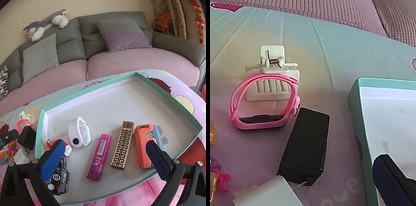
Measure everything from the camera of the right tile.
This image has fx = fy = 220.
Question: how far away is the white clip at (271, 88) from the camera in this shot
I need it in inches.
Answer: 8.4 inches

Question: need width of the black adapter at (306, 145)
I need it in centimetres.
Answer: 2.9 centimetres

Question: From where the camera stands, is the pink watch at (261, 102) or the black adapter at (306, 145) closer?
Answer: The black adapter

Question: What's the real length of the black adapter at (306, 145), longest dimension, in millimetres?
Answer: 60 millimetres

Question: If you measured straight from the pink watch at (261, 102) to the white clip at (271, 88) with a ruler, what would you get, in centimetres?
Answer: 1.7 centimetres

